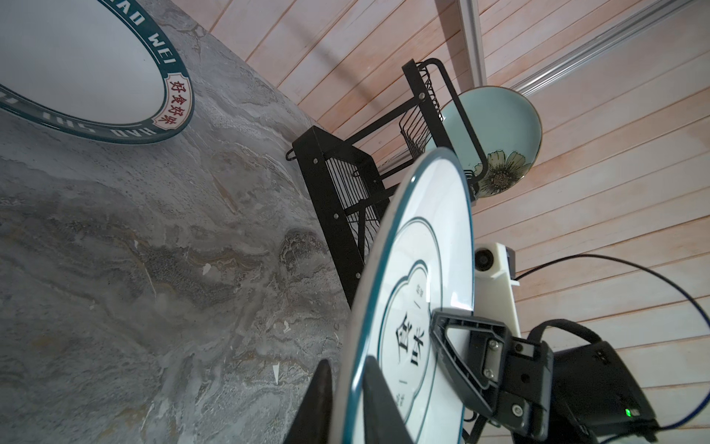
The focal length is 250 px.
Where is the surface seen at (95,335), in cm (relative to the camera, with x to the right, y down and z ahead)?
(-17.8, 7.0, 17.5)

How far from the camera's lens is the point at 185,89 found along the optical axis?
29.2 cm

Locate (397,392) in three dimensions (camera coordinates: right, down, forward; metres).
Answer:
(0.025, 0.079, 0.128)

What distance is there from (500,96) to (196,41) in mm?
516

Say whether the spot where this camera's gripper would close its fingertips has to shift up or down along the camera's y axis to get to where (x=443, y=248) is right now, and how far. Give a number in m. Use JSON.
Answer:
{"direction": "up", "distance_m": 0.038}

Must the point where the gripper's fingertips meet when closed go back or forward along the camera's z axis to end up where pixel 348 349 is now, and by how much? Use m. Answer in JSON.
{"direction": "back", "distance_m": 0.023}

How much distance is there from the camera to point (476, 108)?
0.486m

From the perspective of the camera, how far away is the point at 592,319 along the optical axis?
0.597m

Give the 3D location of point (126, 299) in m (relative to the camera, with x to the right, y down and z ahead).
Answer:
(-0.174, 0.051, 0.196)

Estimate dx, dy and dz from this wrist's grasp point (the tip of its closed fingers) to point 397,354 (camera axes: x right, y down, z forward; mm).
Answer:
(27, 10, 36)

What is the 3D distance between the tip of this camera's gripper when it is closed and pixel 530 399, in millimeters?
170

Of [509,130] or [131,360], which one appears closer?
[131,360]

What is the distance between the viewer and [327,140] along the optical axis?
46.4cm

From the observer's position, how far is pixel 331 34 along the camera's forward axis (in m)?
0.484

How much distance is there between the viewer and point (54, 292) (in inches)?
6.56

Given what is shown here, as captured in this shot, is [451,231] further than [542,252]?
No

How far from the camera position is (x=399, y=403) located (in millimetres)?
130

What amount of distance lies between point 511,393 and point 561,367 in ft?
0.270

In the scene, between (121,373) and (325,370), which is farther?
(121,373)

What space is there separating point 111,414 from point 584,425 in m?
0.361

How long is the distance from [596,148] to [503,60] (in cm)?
31.7

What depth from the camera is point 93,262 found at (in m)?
0.188

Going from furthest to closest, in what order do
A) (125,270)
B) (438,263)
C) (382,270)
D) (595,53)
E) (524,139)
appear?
1. (595,53)
2. (524,139)
3. (125,270)
4. (438,263)
5. (382,270)

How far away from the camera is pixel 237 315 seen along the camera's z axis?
0.267m

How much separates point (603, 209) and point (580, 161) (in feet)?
0.414

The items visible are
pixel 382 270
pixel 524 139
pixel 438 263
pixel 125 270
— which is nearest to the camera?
pixel 382 270

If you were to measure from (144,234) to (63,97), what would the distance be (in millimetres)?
123
